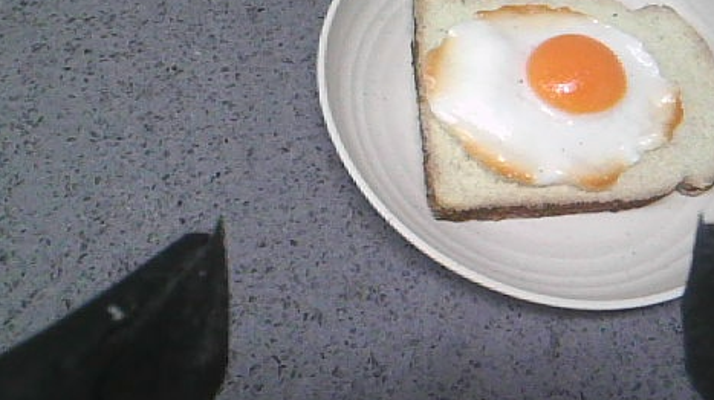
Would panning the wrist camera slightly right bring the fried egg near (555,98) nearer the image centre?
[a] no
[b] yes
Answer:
b
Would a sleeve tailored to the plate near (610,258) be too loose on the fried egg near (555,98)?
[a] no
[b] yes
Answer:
b
